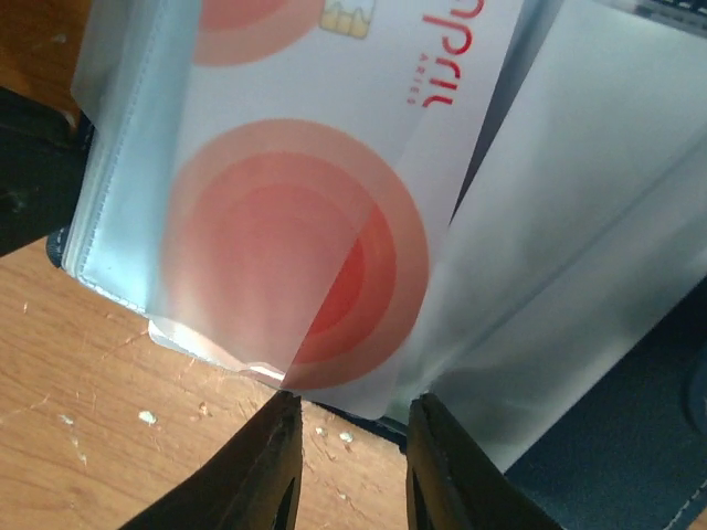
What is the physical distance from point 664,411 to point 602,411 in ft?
0.038

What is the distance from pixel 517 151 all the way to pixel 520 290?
0.086 ft

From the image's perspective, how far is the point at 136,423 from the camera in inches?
4.64

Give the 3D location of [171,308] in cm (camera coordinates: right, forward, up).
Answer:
(-3.9, 9.3, -1.0)

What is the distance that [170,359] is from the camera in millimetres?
112

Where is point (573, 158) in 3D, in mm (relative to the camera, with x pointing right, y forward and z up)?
(38, 75, 18)

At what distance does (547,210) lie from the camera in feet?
0.256

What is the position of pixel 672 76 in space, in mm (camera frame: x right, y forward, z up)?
(52, 69, 30)

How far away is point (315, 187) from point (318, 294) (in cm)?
2.1

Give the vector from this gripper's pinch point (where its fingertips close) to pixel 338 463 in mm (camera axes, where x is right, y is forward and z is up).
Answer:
(-5, 11, -17)

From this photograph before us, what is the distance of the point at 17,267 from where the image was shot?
0.117 meters

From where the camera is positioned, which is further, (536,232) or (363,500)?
(363,500)

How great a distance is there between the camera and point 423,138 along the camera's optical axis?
76 millimetres

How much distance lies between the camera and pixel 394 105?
2.97 inches

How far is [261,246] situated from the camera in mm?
85

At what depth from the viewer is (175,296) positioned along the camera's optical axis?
0.301 feet

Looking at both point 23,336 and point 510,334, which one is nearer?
point 510,334

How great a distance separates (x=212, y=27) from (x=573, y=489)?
12.0 cm

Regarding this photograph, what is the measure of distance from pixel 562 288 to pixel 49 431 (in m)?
0.143

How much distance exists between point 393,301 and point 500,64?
0.151ft

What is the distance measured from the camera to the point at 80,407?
121 millimetres

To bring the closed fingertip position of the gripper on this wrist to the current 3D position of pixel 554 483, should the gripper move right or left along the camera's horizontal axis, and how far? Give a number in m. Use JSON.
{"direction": "right", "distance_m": 0.043}

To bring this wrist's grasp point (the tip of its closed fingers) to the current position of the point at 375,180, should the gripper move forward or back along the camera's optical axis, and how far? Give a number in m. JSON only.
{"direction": "back", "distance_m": 0.017}

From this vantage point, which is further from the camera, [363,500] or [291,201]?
[363,500]

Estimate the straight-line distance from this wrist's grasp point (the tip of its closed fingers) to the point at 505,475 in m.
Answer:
0.036
